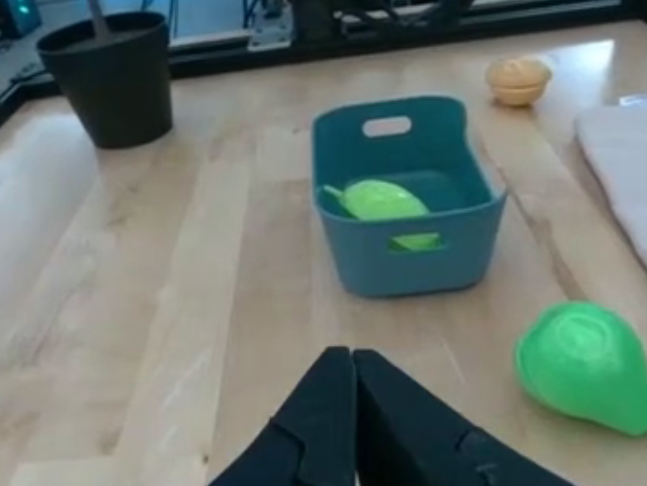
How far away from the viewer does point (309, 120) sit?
0.58m

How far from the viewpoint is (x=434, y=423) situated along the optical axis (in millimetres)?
75

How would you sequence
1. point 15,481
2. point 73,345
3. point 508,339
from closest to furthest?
1. point 15,481
2. point 508,339
3. point 73,345

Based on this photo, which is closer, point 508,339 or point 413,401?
point 413,401

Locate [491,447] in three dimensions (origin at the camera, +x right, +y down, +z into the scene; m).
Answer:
(0.019, 0.024, 0.069)

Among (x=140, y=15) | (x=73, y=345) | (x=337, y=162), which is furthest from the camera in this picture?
(x=140, y=15)

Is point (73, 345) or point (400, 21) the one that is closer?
point (73, 345)

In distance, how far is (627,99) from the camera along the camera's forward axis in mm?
534

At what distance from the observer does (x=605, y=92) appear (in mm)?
551

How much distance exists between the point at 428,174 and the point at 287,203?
0.350 feet

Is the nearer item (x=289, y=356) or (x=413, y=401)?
(x=413, y=401)

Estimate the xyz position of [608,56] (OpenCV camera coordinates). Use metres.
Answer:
(0.286, -0.186, 0.624)

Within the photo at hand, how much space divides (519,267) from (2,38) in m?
5.11

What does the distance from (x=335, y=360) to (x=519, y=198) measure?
350 millimetres

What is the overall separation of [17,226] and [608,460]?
443 millimetres

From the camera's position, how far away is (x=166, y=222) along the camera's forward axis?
45.1 centimetres

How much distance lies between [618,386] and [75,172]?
0.48m

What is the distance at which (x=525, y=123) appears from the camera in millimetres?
517

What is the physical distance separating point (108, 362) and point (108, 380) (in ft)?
0.05

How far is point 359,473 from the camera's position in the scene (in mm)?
90

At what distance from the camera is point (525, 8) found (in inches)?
29.13

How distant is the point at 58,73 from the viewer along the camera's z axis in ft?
1.73

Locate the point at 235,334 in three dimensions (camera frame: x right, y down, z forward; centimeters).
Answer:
(-5.0, 5.2, 33.8)
